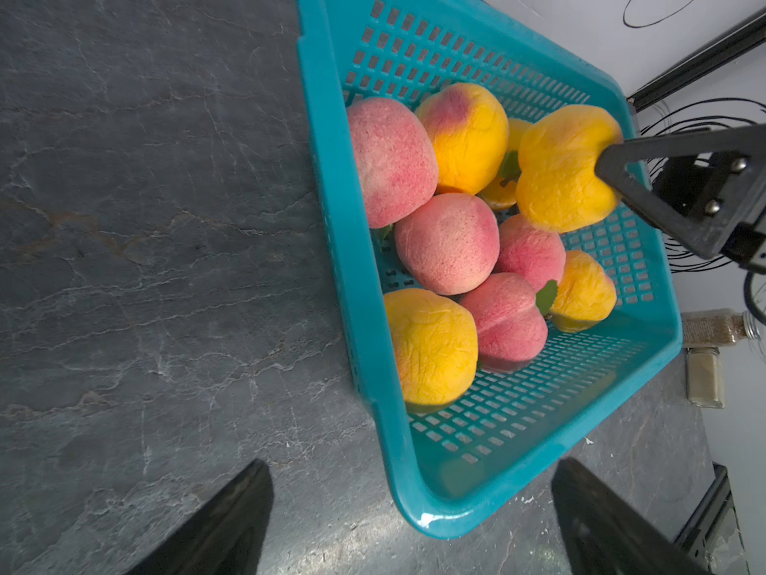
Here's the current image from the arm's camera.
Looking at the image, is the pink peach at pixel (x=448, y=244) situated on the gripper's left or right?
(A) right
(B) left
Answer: A
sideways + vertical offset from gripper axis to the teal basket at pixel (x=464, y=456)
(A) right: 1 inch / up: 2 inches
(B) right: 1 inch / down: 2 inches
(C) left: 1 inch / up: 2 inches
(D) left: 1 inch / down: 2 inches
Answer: B
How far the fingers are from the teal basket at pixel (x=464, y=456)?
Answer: 3 inches
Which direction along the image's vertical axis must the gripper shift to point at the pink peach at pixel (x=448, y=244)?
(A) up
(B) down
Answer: A
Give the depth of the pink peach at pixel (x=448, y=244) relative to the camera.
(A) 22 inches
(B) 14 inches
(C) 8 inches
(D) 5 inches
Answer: C
